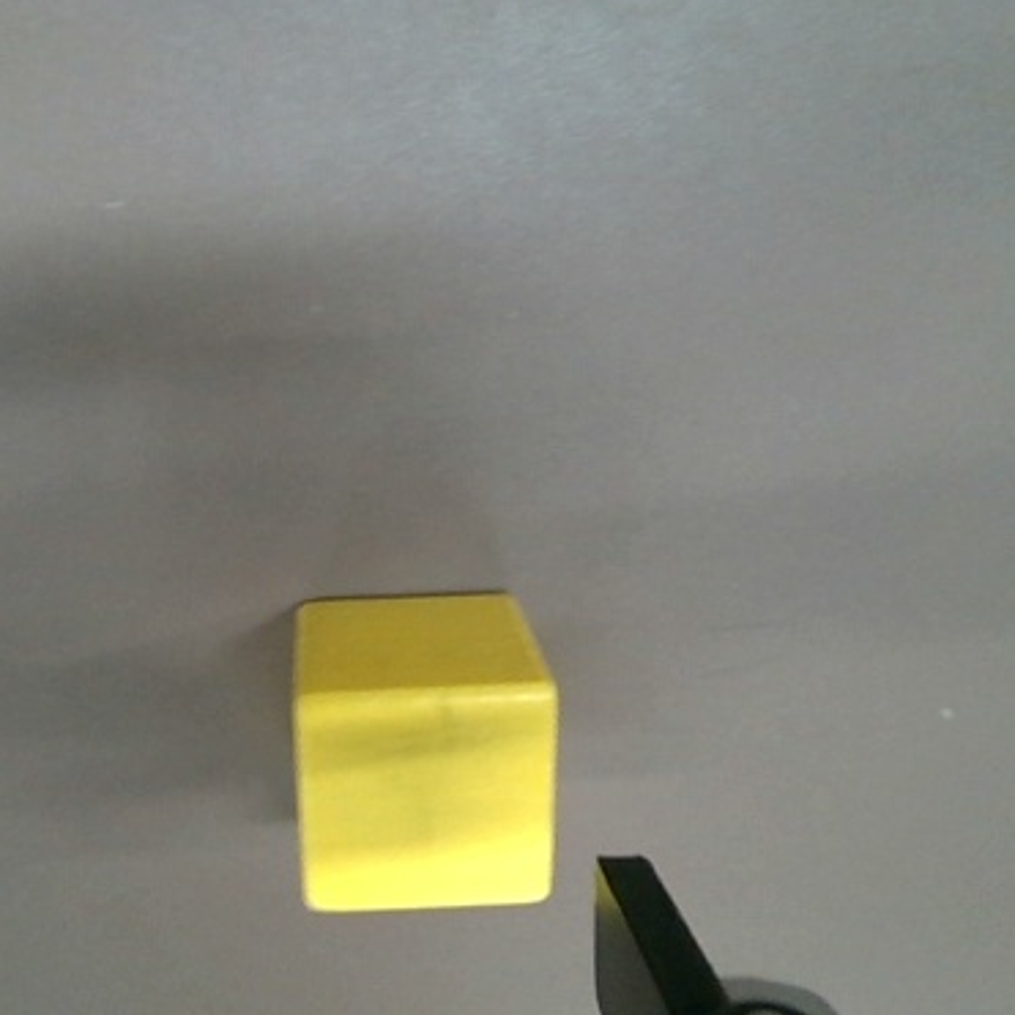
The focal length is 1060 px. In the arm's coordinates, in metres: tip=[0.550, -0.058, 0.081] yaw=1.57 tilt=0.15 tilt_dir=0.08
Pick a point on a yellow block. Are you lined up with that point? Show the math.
Yellow block: at (422, 696)
Where the gripper would land: (293, 747)
Offset right in the picture ≈ 0.025 m
Offset up in the picture ≈ 0.010 m
Picture right, in the arm's axes = (cos(yaw), sin(yaw)) = (cos(1.57), sin(1.57)) = (0.001, 1.000)
Picture up, in the arm's axes = (-sin(yaw), cos(yaw)) = (-1.000, 0.001)
Move = offset right · picture right + offset up · picture up = 0.025 · (0.001, 1.000) + 0.010 · (-1.000, 0.001) = (-0.010, 0.025) m
Goal = tip + move = (0.550, -0.058) + (-0.010, 0.025) = (0.540, -0.033) m
Length of the move = √((-0.010)² + 0.025²) = 0.027 m
Lined up (within 0.02 m)? 0.027 ≥ 0.02, so no
